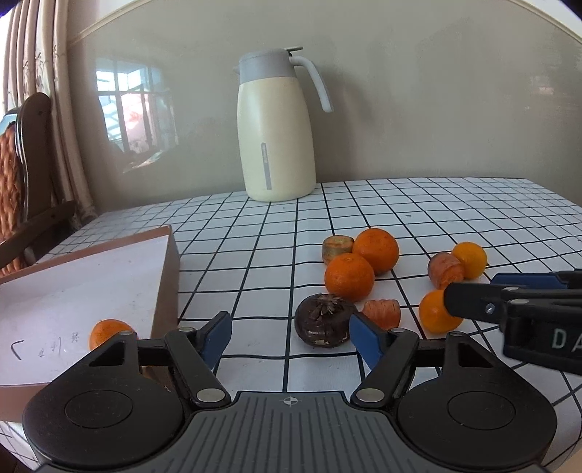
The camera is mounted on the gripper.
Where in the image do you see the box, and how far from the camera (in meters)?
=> (91, 277), 0.267 metres
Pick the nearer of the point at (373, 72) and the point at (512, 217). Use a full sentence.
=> Of the point at (373, 72) and the point at (512, 217), the camera is closer to the point at (512, 217).
